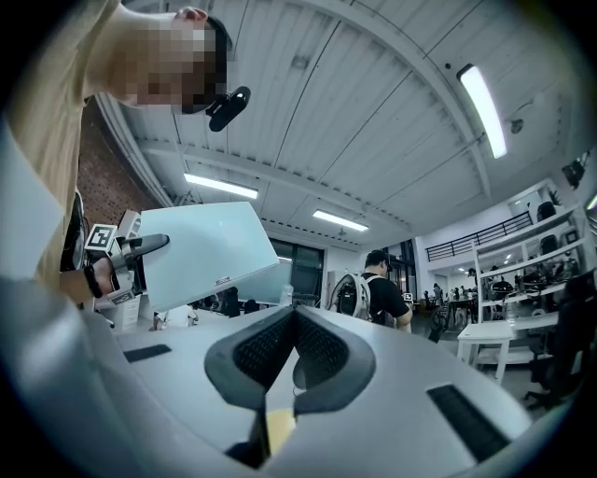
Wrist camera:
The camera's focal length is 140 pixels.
What's the range from the camera to pixel (259, 180) in m?
2.39
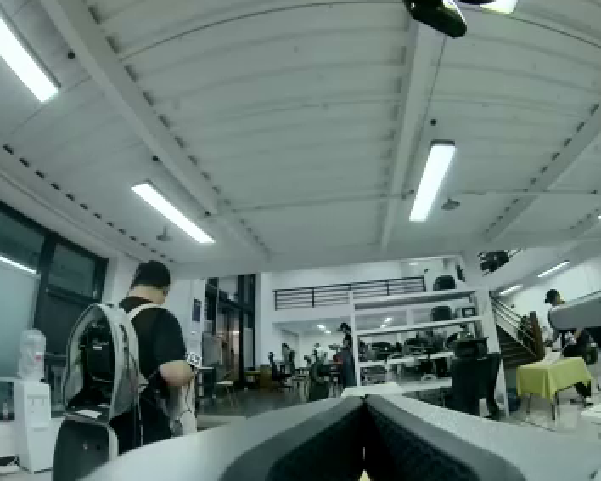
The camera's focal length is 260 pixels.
What's the range from the camera to pixel (593, 398) in m?
1.70
